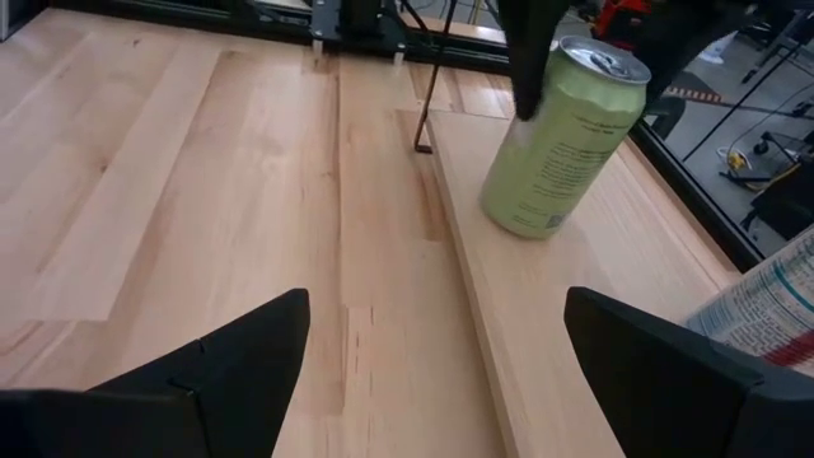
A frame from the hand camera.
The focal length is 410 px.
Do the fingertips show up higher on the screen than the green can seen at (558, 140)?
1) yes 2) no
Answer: 2
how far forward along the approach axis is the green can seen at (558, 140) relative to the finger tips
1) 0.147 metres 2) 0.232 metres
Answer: 1
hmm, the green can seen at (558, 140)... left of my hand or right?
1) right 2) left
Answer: 1
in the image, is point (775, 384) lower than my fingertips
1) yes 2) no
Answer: 1
